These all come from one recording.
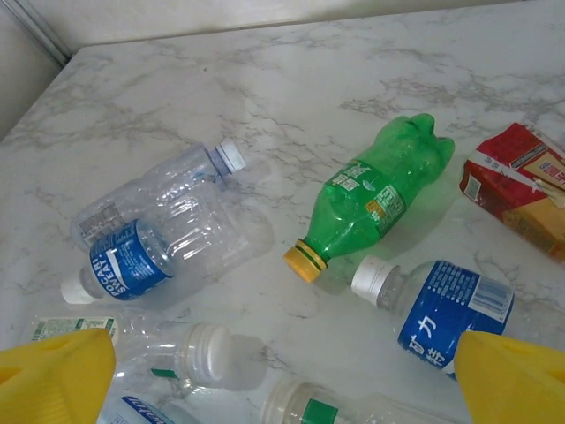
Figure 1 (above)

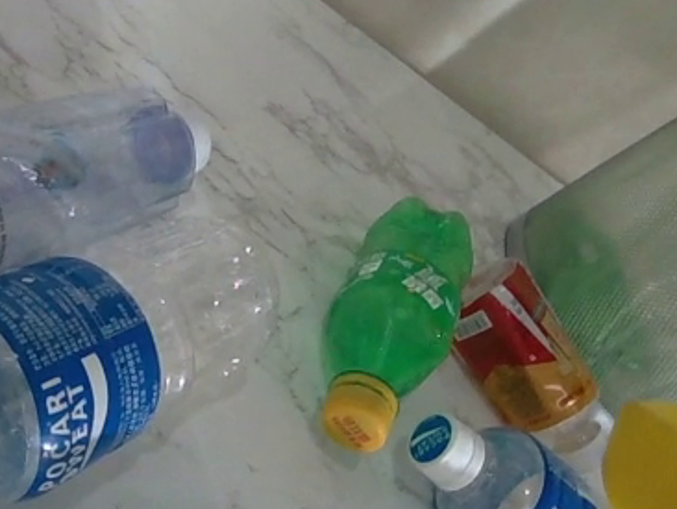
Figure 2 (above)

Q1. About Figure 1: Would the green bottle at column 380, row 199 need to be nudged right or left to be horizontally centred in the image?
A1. left

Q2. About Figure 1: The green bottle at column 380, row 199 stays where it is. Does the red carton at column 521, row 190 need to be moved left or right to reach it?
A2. left

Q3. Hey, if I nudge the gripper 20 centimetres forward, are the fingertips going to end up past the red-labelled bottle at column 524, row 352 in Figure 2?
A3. no

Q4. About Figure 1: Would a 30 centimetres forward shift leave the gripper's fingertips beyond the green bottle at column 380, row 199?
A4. yes

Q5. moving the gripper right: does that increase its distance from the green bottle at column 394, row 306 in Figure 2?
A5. no

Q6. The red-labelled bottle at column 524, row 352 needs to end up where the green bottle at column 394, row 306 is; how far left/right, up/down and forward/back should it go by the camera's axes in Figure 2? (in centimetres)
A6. 9.3 centimetres left / 3.8 centimetres up / 8.0 centimetres back

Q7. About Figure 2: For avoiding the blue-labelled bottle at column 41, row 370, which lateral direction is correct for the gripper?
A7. right

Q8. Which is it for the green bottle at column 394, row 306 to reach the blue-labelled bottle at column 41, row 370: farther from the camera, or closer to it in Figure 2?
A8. closer

